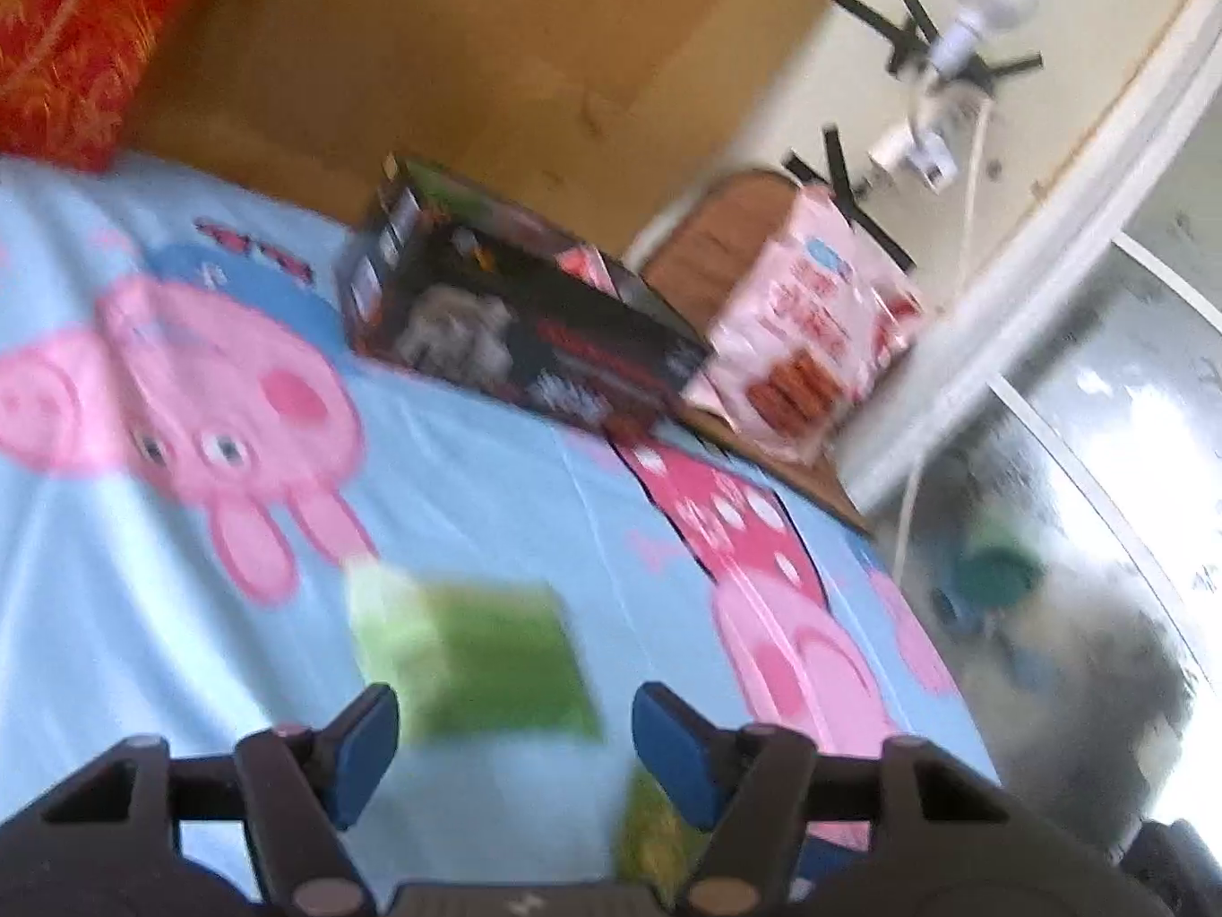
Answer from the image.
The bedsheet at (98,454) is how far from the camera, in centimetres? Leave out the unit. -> 17.1
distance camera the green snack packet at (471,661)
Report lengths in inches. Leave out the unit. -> 7.5
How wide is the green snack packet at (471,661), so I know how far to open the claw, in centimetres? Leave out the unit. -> 4.7
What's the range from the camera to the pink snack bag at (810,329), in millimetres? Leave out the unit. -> 511
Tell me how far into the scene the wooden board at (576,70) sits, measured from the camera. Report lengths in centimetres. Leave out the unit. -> 40.3
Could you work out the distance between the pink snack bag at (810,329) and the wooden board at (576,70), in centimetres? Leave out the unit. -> 28.5
